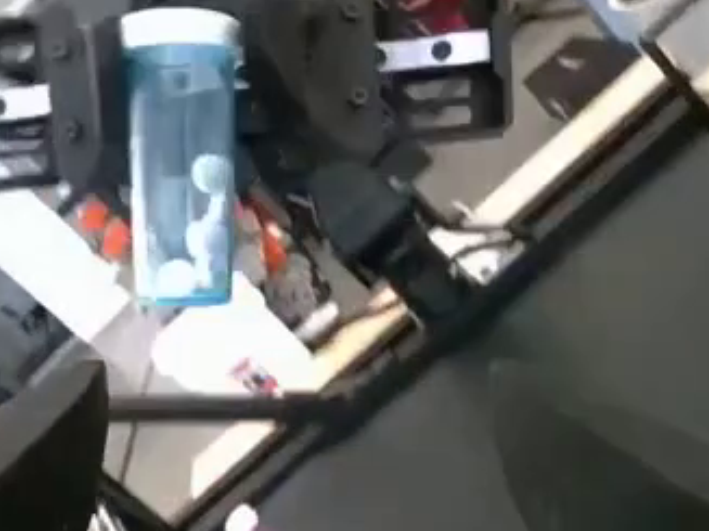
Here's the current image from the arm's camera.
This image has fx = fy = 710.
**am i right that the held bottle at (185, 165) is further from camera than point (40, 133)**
No

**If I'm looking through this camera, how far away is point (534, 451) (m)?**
0.097 metres

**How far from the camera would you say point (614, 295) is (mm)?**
543 millimetres

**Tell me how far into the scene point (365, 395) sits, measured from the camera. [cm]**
64.3 centimetres

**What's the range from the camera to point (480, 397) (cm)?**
55.7 centimetres

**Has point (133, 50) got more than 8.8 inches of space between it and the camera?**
No

